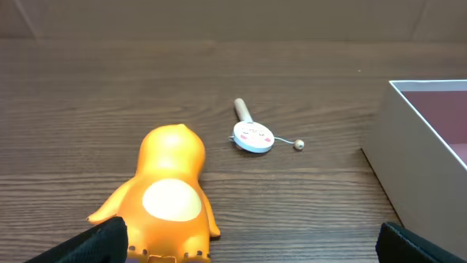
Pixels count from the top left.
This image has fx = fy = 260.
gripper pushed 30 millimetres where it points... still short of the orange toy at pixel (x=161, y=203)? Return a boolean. True
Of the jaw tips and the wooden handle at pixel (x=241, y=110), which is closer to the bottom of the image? The jaw tips are nearer the bottom of the image than the wooden handle at pixel (x=241, y=110).
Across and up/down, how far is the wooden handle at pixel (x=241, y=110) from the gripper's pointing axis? The sideways and vertical offset from the gripper's axis to the wooden handle at pixel (x=241, y=110) is 17 millimetres to the left and 45 millimetres down.
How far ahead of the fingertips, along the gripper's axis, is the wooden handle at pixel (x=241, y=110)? The approach-axis offset between the TCP and the wooden handle at pixel (x=241, y=110) is 254 millimetres.
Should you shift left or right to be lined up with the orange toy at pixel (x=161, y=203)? With the gripper as reference, the orange toy at pixel (x=161, y=203) sits to the left.
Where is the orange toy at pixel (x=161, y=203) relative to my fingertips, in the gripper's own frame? Measured from the fingertips in the end effector's frame, the orange toy at pixel (x=161, y=203) lies 60 millimetres to the left, 38 millimetres down and 60 millimetres forward.
